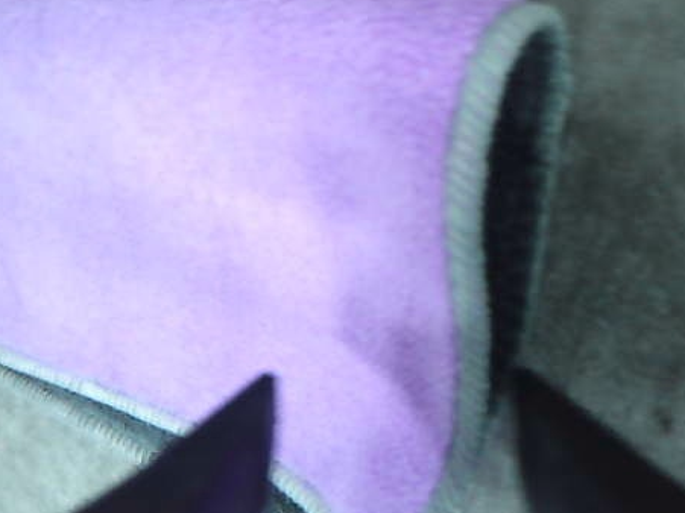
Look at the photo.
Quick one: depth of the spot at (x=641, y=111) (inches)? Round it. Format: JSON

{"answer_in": 4}

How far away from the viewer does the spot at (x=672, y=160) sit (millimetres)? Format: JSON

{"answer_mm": 105}

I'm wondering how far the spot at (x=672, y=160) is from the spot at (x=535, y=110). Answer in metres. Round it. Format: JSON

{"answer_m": 0.02}

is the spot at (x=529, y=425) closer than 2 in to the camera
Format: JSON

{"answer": false}

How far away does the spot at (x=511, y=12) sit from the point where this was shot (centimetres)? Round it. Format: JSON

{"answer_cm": 10}

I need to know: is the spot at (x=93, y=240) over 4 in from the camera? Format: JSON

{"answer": true}

